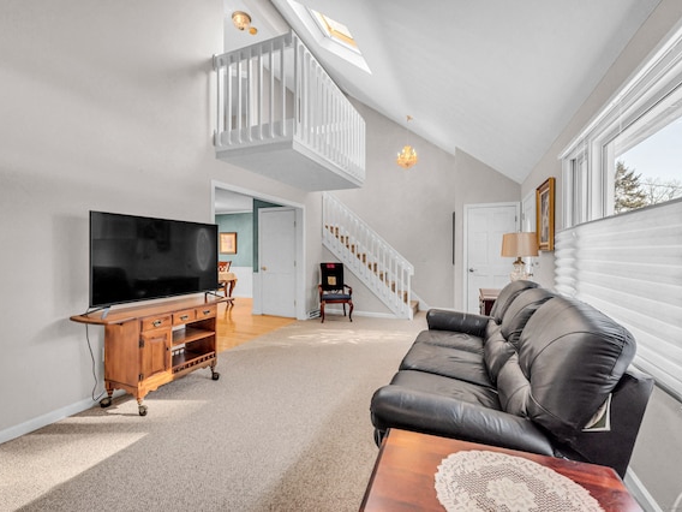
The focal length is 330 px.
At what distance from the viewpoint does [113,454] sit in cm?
195

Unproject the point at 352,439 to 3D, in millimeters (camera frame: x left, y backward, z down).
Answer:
(-75, -2112, 1185)

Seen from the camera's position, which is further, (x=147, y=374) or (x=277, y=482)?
(x=147, y=374)

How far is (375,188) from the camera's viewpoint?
6.97 metres

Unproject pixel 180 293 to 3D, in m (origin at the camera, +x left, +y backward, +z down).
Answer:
(1.51, -3.07, 0.36)

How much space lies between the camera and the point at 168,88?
3.15 m

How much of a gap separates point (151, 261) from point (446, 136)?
4.49m

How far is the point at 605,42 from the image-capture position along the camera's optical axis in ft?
5.69

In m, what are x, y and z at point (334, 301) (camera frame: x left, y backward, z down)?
(0.11, -5.58, 0.77)

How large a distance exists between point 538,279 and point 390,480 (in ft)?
11.9

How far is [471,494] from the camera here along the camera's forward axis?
0.84 m

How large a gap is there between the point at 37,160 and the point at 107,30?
125 cm

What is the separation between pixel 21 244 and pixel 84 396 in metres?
1.24

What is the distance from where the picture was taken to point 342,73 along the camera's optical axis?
587 centimetres

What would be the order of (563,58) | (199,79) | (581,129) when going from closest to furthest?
(563,58), (581,129), (199,79)

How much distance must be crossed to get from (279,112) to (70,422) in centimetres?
532

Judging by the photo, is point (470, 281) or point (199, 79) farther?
point (470, 281)

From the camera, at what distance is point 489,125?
358 cm

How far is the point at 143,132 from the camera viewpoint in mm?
2924

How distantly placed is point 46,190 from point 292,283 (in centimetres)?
385

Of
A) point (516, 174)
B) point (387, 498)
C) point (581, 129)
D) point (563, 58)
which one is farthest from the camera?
point (516, 174)

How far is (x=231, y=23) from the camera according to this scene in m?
4.85

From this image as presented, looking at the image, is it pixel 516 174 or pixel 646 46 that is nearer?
pixel 646 46
